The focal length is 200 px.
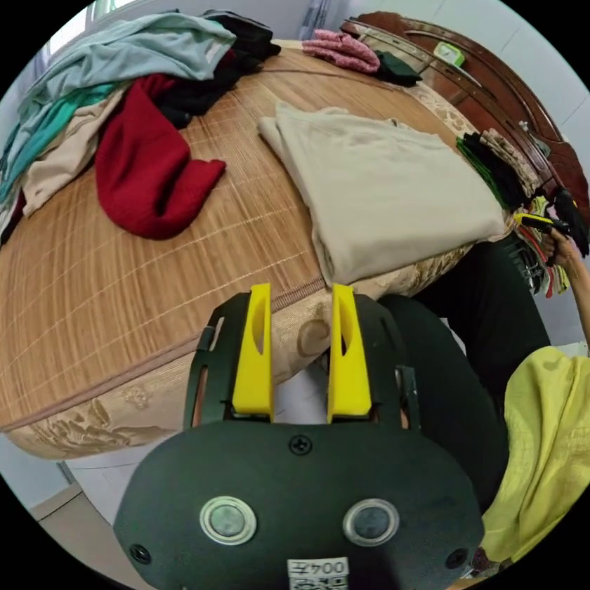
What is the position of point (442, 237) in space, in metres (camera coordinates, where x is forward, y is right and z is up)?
(0.243, 0.223, 0.087)

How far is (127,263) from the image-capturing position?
0.185 metres

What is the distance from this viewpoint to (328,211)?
0.207 metres

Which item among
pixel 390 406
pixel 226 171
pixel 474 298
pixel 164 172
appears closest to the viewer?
pixel 390 406

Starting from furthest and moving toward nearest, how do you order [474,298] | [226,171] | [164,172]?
[474,298] > [226,171] > [164,172]

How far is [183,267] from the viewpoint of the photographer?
7.75 inches

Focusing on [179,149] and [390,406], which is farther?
[179,149]

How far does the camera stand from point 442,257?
0.980 ft

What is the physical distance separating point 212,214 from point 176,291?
0.102 meters

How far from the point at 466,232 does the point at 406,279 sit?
16.9 cm

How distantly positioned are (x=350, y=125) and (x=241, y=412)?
458 mm

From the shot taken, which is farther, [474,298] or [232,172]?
[474,298]

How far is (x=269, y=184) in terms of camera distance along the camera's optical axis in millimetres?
248

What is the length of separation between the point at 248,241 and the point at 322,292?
0.335 ft

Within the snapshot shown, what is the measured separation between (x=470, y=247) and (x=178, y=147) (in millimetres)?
629

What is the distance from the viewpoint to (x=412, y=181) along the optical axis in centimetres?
27.1

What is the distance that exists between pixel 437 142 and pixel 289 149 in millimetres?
504

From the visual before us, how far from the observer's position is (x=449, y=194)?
11.39 inches

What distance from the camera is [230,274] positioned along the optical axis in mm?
205

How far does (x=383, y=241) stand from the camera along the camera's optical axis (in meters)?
0.216

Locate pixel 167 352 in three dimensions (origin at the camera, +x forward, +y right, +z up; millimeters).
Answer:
(172, -129, -58)

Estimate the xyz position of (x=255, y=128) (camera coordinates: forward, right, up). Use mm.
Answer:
(284, -76, 307)

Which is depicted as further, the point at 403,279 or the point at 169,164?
the point at 403,279
